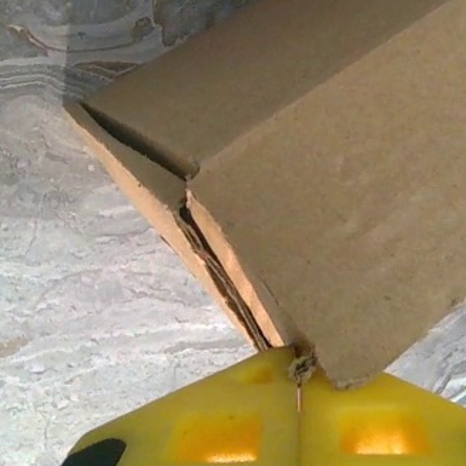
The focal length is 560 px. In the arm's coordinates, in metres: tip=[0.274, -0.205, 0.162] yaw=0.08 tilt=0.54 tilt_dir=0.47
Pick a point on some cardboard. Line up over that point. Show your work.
Cardboard: pixel (355, 147)
Where the gripper would land: (110, 178)
Offset right in the picture ≈ 0.009 m
Offset up in the picture ≈ 0.038 m
Picture right, in the arm's axes = (cos(yaw), sin(yaw)) = (cos(0.08), sin(0.08)) = (0.997, 0.080)
Picture up, in the arm's axes = (-sin(yaw), cos(yaw)) = (-0.080, 0.997)
Move = offset right × picture right + offset up × picture up = 0.009 × (0.997, 0.080) + 0.038 × (-0.080, 0.997) = (0.006, 0.039) m
Goal = tip + move = (0.274, -0.205) + (0.006, 0.039) = (0.280, -0.166) m
Distance to move = √(0.006² + 0.039²) = 0.039 m
Lined up before the move (within 0.02 m)? 0.039 ≥ 0.02, so no
